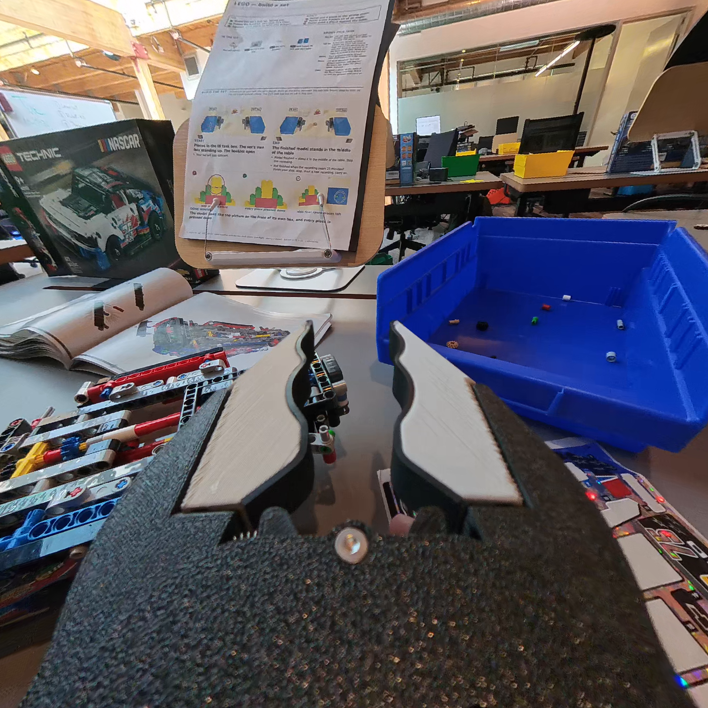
Estimate how far the point at (237, 214) lies from the point at (65, 1) in the physical scene. (Unit: inches)
The vector from the point at (65, 1) to the point at (237, 214) has a length of 291.1 in.
Camera distance of the point at (65, 1) in inches?
The depth of the point at (65, 1) is 168.8 in.
Q: distance between the point at (69, 53) and the point at (121, 391) in inches?
A straight line from the point at (69, 53) to the point at (121, 391) would be 328.5 in long.
how far apart the point at (212, 165) and the point at (57, 380)
(Unit: inches)
The 3D distance between the point at (212, 165) and the point at (57, 380) comes to 14.4 in.
